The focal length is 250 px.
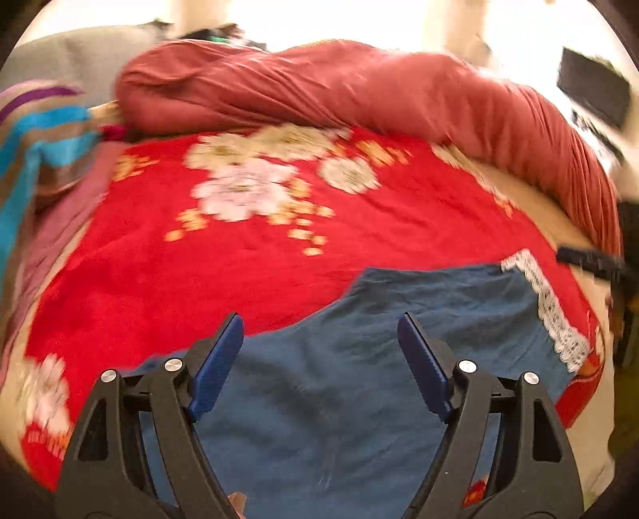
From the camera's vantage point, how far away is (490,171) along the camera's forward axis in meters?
0.553

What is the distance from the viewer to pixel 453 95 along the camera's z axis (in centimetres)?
50.6

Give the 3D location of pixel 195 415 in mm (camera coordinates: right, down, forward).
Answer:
(-38, 49, 56)

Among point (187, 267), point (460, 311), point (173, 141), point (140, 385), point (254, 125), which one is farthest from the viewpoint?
point (254, 125)

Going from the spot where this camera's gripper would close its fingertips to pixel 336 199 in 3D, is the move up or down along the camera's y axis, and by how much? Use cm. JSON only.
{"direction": "up", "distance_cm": 11.8}

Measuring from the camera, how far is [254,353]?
0.601 feet

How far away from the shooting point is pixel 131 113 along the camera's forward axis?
438 mm

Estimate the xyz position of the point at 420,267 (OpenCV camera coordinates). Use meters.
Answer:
(0.125, 0.015, 0.283)

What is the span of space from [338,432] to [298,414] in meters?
0.034

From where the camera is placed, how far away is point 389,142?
1.687 ft

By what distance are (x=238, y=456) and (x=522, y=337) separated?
1.025 feet

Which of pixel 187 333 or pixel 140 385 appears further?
pixel 187 333

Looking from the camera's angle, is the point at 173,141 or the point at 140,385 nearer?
the point at 140,385

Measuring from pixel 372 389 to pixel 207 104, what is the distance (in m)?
0.672

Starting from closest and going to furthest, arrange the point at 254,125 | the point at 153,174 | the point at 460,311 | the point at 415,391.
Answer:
the point at 415,391
the point at 460,311
the point at 153,174
the point at 254,125

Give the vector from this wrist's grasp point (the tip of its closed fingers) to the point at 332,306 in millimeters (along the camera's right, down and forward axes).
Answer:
(12, 11, 92)

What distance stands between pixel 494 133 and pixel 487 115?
0.057 meters

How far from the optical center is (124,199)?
1.101 feet

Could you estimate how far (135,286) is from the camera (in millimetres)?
228

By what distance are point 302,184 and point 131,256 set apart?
27.3 centimetres

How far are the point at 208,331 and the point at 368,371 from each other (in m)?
0.149

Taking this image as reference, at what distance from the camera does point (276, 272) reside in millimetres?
261

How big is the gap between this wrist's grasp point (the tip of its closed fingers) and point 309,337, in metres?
0.076

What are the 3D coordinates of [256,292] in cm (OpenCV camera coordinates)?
(-6.3, 3.7, 24.2)

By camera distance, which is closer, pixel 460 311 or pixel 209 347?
pixel 209 347

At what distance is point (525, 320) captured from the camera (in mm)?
214

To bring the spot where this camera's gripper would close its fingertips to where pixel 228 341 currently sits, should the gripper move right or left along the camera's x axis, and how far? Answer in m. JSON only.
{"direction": "left", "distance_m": 0.039}
